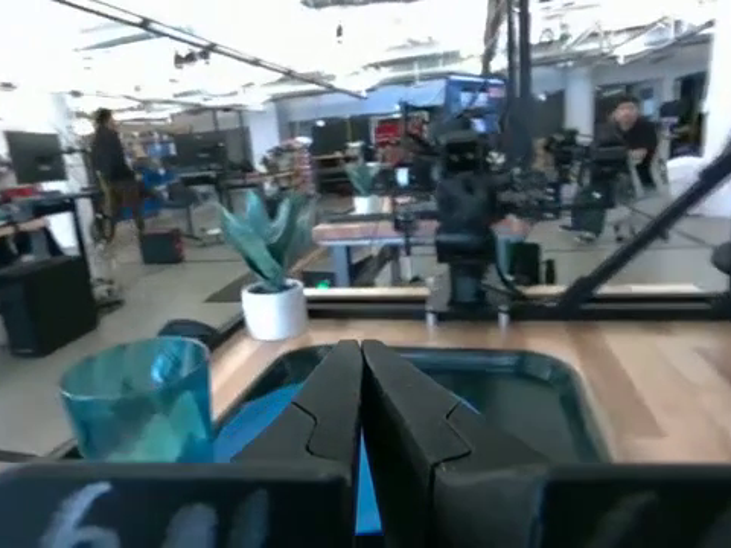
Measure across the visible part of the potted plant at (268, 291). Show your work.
Actual size ≈ 20.5 cm
Edges: (268, 212), (268, 340)
Apparent size = 340 − 212 = 128 px
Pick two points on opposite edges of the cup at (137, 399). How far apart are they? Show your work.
Actual size ≈ 8.3 cm
Edges: (63, 399), (209, 399)
Apparent size = 209 − 63 = 146 px
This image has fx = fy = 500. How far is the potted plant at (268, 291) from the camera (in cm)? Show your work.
Depth = focal length × actual size / apparent size = 500 × 20.5 / 128 = 80.1 cm
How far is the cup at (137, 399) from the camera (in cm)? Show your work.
Depth = focal length × actual size / apparent size = 500 × 8.3 / 146 = 28.4 cm
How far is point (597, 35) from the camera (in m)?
4.485
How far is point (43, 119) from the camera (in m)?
5.134
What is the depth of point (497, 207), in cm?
60.1
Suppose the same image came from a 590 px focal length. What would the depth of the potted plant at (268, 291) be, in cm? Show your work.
Depth = focal length × actual size / apparent size = 590 × 20.5 / 128 = 94.5 cm
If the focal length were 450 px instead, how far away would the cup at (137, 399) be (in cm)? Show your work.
Depth = focal length × actual size / apparent size = 450 × 8.3 / 146 = 25.6 cm
